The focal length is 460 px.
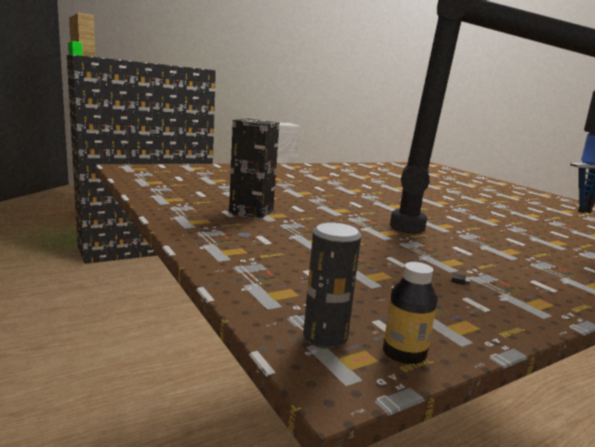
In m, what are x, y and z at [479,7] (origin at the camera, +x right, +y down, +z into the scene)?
(0.336, -0.398, 0.832)

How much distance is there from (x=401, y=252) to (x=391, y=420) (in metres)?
0.450

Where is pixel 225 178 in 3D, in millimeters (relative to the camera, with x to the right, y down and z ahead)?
(-205, -128, 1326)

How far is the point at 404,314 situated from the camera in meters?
0.484

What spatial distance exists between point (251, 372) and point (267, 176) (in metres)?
0.531

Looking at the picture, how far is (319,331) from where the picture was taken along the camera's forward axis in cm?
50.7

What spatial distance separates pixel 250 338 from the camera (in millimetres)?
526

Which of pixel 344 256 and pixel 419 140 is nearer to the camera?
pixel 344 256

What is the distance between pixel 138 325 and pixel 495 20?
6.709ft

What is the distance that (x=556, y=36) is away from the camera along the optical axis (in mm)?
814

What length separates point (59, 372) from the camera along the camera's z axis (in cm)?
190.5

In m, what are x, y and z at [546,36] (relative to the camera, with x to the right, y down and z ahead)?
(0.457, -0.343, 0.821)

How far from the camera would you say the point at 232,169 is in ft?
3.145

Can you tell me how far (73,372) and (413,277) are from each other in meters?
1.840

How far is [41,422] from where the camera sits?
1.643 m

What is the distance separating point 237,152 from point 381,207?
41.2cm

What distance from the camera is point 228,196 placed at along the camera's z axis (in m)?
1.127

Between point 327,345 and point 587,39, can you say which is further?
point 587,39

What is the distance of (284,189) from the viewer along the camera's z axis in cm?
125.6

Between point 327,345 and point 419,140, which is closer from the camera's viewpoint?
point 327,345

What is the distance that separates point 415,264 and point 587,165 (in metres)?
0.575
